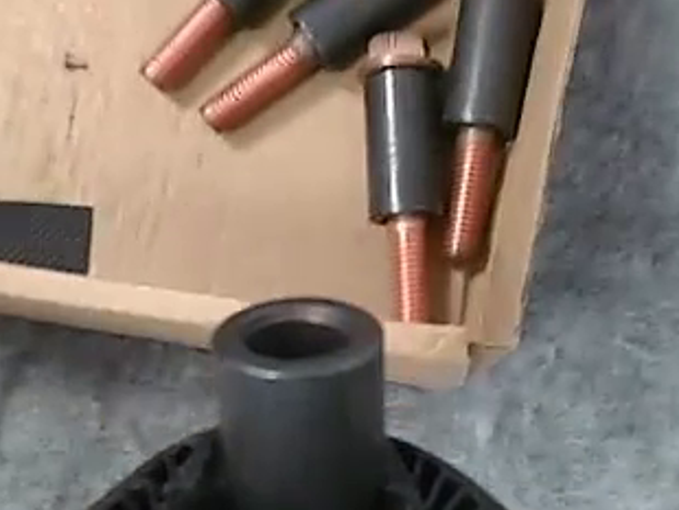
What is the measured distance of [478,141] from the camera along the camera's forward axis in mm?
233

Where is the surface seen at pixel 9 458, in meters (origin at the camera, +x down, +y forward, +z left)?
(0.050, 0.245, 0.081)

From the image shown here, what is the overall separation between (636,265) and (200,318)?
11.6 centimetres

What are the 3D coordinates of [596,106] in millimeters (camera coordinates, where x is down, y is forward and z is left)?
(-37, 251, -65)

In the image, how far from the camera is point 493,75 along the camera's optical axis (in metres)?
0.232

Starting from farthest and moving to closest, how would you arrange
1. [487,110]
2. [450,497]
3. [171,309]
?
[487,110], [171,309], [450,497]

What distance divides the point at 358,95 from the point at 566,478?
0.354 feet

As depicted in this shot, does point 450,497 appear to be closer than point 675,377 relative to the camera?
Yes

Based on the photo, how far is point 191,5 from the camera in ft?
0.878

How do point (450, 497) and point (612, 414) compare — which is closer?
point (450, 497)

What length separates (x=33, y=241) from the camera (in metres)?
0.257

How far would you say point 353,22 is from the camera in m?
0.245

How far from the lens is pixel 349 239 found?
248 mm

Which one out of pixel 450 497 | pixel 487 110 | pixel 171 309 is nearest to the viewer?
pixel 450 497

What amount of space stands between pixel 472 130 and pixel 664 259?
5.7 cm

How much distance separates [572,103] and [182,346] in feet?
0.377

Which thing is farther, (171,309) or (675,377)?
(675,377)

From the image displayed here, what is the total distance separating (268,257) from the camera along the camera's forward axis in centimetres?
25.0

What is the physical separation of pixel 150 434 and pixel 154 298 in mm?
72

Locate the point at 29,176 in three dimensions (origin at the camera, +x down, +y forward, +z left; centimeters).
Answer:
(-2.0, 26.2, 8.0)

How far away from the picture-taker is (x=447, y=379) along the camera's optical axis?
0.191 metres

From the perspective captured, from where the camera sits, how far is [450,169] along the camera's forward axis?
0.236 meters

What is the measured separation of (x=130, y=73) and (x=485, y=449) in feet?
0.437
